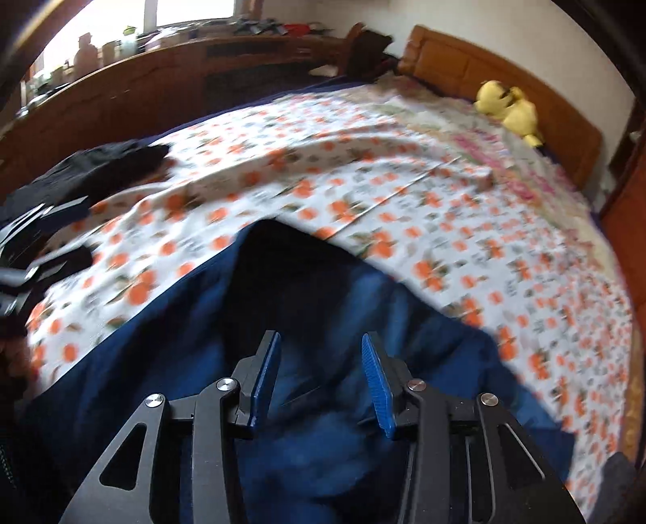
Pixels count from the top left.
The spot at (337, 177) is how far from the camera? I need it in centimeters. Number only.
29.7

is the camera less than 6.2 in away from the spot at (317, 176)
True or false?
false

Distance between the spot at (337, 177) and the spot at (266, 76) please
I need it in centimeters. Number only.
123.4

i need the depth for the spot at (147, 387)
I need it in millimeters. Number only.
124

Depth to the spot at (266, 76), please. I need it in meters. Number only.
1.009

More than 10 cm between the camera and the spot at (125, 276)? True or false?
true

